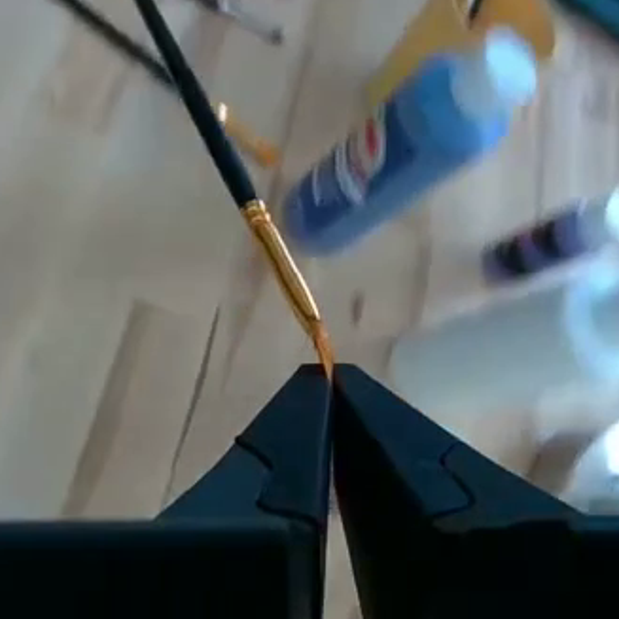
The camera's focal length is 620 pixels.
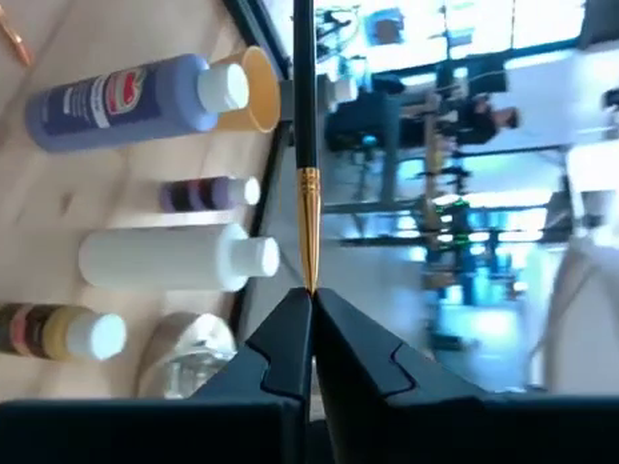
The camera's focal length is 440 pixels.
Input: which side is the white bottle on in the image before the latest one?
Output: Right.
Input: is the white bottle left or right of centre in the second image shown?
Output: Left.
